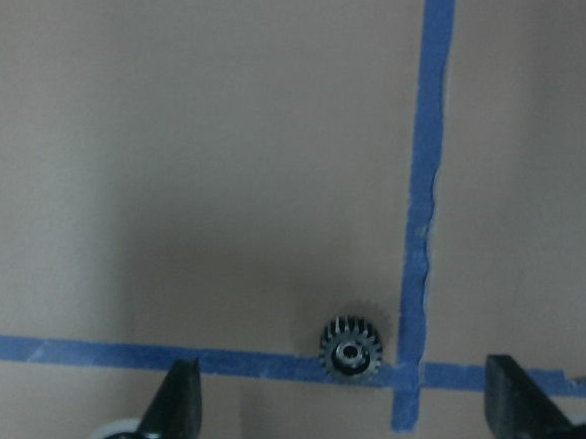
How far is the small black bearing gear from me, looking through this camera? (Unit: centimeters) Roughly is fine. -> The z-distance from the camera to the small black bearing gear is 17 centimetres.
